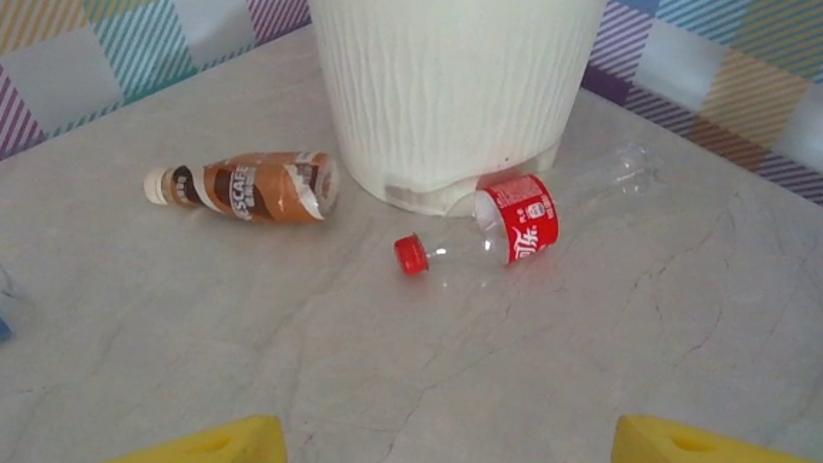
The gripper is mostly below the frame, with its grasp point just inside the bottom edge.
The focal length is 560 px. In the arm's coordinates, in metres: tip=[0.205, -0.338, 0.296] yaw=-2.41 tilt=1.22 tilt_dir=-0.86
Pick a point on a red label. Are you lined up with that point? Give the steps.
Red label: at (524, 200)
Going straight down, the gripper lands: below the picture
Error right in the picture ≈ 0.076 m
Error up in the picture ≈ 0.290 m
Picture right, in the arm's axes = (cos(yaw), sin(yaw)) = (cos(-2.41), sin(-2.41)) = (-0.744, -0.668)
Picture up, in the arm's axes = (-sin(yaw), cos(yaw)) = (0.668, -0.744)
Move = error right × picture right + error up × picture up = 0.076 × (-0.744, -0.668) + 0.290 × (0.668, -0.744) = (0.137, -0.267) m
Goal = tip + move = (0.205, -0.338) + (0.137, -0.267) = (0.342, -0.605) m
Distance to move = √(0.137² + (-0.267)²) = 0.300 m
Lined up (within 0.02 m)? 0.300 ≥ 0.02, so no
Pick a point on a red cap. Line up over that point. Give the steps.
Red cap: at (410, 250)
Going straight down, the gripper lands: below the picture
Error right in the picture ≈ -0.012 m
Error up in the picture ≈ 0.257 m
Picture right, in the arm's axes = (cos(yaw), sin(yaw)) = (cos(-2.41), sin(-2.41)) = (-0.744, -0.668)
Picture up, in the arm's axes = (-sin(yaw), cos(yaw)) = (0.668, -0.744)
Move = error right × picture right + error up × picture up = -0.012 × (-0.744, -0.668) + 0.257 × (0.668, -0.744) = (0.181, -0.183) m
Goal = tip + move = (0.205, -0.338) + (0.181, -0.183) = (0.386, -0.521) m
Distance to move = √(0.181² + (-0.183)²) = 0.257 m
Lined up before the move (within 0.02 m)? 0.257 ≥ 0.02, so no
